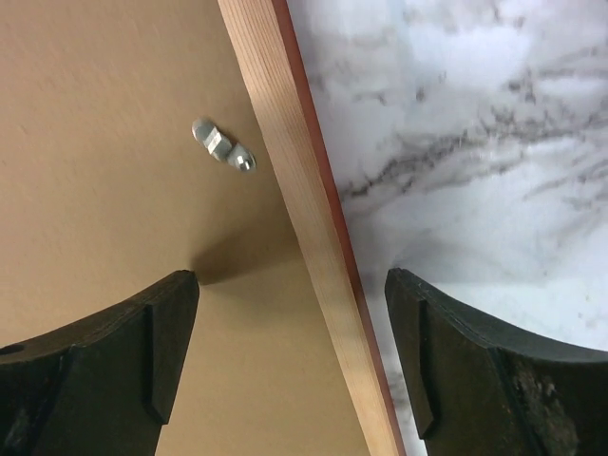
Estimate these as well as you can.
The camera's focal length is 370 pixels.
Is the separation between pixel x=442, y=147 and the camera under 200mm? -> Yes.
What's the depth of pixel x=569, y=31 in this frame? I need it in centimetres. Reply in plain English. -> The camera sees pixel x=569, y=31 at a depth of 10.2cm.
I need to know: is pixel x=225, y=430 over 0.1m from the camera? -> Yes.
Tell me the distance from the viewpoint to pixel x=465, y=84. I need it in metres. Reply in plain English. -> Measured from the camera, pixel x=465, y=84 is 0.113m away.
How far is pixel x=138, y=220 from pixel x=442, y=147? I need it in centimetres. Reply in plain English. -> Straight-line distance, pixel x=138, y=220 to pixel x=442, y=147: 11.8cm.
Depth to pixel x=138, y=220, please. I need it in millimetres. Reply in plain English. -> Seen from the camera, pixel x=138, y=220 lies at a depth of 150mm.
